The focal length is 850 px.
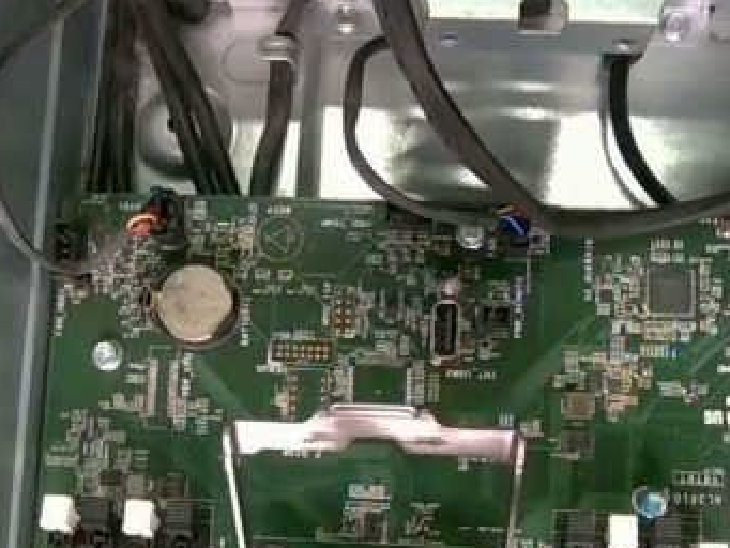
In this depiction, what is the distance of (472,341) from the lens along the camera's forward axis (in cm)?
21.9

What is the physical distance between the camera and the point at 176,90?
0.245 m

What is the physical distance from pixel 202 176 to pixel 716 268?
0.461ft

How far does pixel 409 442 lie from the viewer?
0.704ft

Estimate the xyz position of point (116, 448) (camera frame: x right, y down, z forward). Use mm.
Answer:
(-65, 46, 220)

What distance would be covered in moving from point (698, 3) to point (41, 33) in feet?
0.583

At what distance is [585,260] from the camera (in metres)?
0.220

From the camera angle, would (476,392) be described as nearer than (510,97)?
Yes

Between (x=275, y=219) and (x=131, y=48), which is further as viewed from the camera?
(x=131, y=48)

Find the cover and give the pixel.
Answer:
(382,427)

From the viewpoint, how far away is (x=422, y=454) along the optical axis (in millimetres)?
214

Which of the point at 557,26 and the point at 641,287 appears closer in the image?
the point at 557,26

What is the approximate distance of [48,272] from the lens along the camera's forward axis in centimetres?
22.8

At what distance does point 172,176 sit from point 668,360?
0.146m

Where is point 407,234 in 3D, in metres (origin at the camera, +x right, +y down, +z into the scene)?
(0.011, -0.010, 0.225)

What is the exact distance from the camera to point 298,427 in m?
0.217

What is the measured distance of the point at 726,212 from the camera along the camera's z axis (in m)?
0.217

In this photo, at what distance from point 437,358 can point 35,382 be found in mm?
105

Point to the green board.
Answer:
(668, 341)
